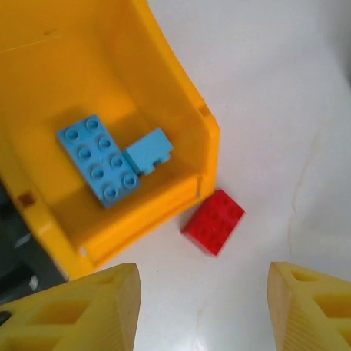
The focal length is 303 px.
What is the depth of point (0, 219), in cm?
13.9
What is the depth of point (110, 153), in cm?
21.9
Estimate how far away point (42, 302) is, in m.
0.069
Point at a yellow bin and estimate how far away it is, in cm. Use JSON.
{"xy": [175, 97], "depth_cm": 20.5}
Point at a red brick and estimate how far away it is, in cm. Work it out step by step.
Location: (214, 220)
Endpoints: (197, 244), (232, 199)
Size in pixels = √((232 − 197)² + (244 − 199)²) = 57 px
Physical size ≈ 4.8 cm
Depth = focal length × physical size / size in pixels = 303 × 4.8 / 57 = 25.5 cm
